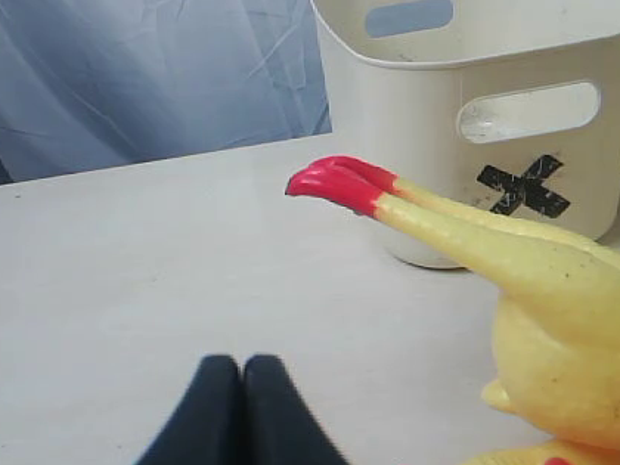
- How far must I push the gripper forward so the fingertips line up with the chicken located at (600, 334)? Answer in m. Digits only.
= 0.131
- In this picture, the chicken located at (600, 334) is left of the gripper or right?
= right
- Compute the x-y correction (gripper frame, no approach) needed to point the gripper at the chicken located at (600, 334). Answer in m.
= 0.129 to the right; 0.062 down
